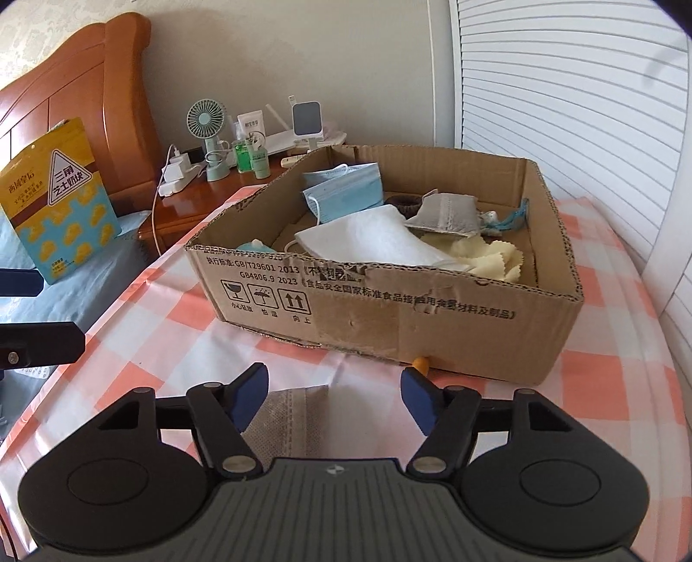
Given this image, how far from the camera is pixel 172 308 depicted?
284 millimetres

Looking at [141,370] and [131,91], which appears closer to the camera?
[141,370]

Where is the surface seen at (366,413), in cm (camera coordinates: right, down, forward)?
(1.7, 7.1, 18.5)

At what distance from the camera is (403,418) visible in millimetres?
179

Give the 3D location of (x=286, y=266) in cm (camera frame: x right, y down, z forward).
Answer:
(-2.9, -1.7, 18.0)

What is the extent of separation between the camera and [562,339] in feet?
0.454

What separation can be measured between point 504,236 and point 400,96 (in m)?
0.734

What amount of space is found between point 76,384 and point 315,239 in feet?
0.865

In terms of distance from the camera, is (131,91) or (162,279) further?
(131,91)

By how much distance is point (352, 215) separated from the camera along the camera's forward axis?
0.279 m

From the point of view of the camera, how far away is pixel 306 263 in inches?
6.87

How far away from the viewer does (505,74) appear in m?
0.481

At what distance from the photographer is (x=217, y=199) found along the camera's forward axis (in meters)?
0.620

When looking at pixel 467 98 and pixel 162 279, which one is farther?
pixel 467 98

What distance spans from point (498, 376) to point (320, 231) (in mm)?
176

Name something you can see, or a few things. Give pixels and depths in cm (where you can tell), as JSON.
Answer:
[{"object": "yellow cloth", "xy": [484, 259], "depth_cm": 23.0}, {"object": "cardboard box", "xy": [389, 320], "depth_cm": 17.8}, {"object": "white cloth", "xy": [368, 238], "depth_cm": 25.8}, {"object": "grey non-woven cloth", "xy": [289, 419], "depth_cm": 16.3}, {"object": "snack bag", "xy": [56, 194]}, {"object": "grey pouch", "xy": [445, 212], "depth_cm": 25.8}]

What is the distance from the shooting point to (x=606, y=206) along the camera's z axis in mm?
320

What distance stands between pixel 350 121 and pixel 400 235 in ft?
2.488
